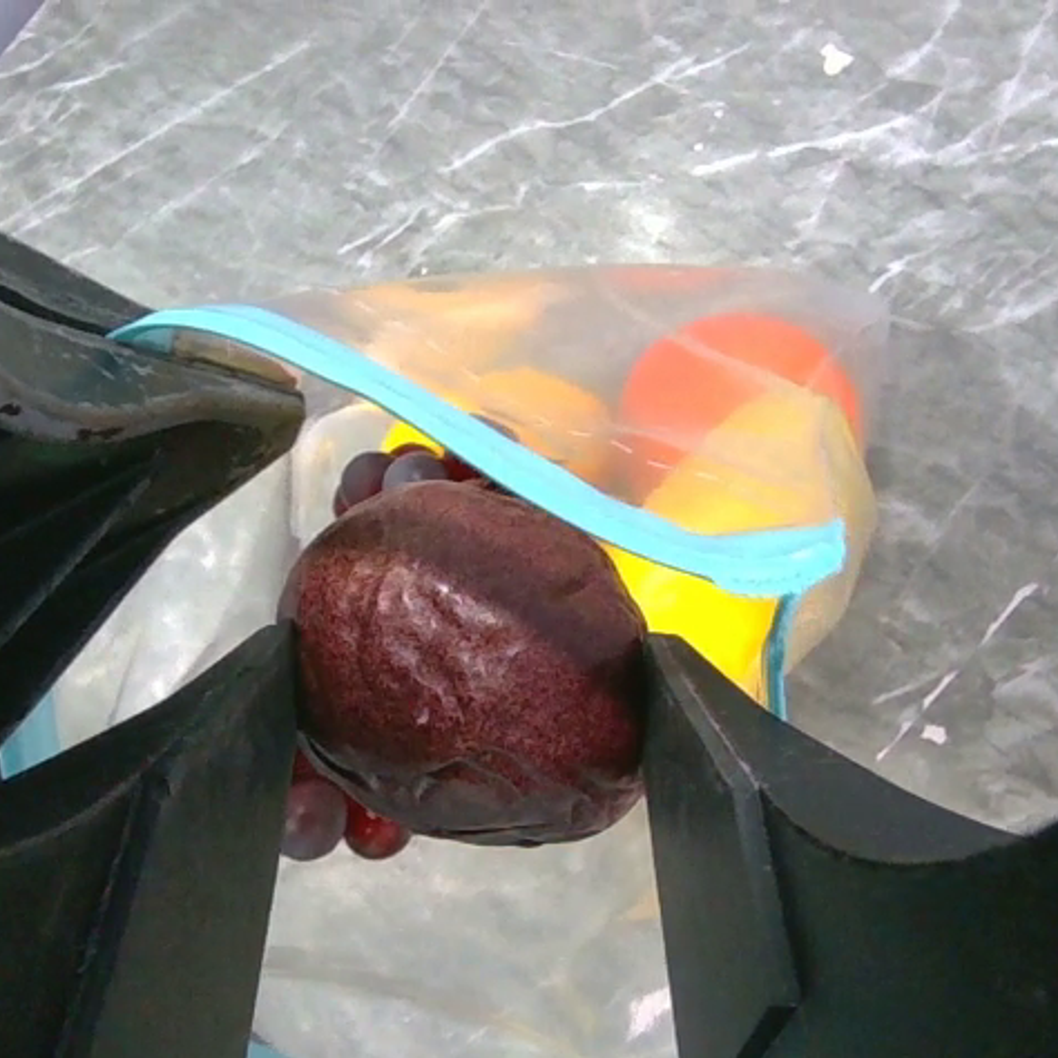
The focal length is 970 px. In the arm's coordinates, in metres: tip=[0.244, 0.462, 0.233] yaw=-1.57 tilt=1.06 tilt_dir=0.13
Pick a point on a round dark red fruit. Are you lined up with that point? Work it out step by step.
Round dark red fruit: pixel (460, 612)
Going straight down, the gripper lands at: (477, 652)
Gap right in the picture ~ 0.002 m
Gap up in the picture ~ 0.004 m
Picture right, in the arm's axes = (cos(yaw), sin(yaw)) = (cos(-1.57), sin(-1.57)) = (0.001, -1.000)
Picture up, in the arm's axes = (-sin(yaw), cos(yaw)) = (1.000, 0.001)
Move = gap right * picture right + gap up * picture up = 0.002 * (0.001, -1.000) + 0.004 * (1.000, 0.001) = (0.004, -0.002) m
New position = tip + move = (0.244, 0.462) + (0.004, -0.002) = (0.248, 0.460) m
Distance to move = sqrt(0.004**2 + (-0.002)**2) = 0.004 m
Lined up (within 0.02 m)? 0.004 < 0.02, so yes
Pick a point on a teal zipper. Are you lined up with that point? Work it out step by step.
Teal zipper: pixel (710, 559)
Going straight down, the gripper lands at: (477, 652)
Gap right in the picture ~ 0.035 m
Gap up in the picture ~ 0.015 m
Picture right, in the arm's axes = (cos(yaw), sin(yaw)) = (cos(-1.57), sin(-1.57)) = (0.001, -1.000)
Picture up, in the arm's axes = (-sin(yaw), cos(yaw)) = (1.000, 0.001)
Move = gap right * picture right + gap up * picture up = 0.035 * (0.001, -1.000) + 0.015 * (1.000, 0.001) = (0.015, -0.035) m
New position = tip + move = (0.244, 0.462) + (0.015, -0.035) = (0.259, 0.427) m
Distance to move = sqrt(0.015**2 + (-0.035)**2) = 0.038 m
Lined up (within 0.02 m)? 0.038 >= 0.02, so no
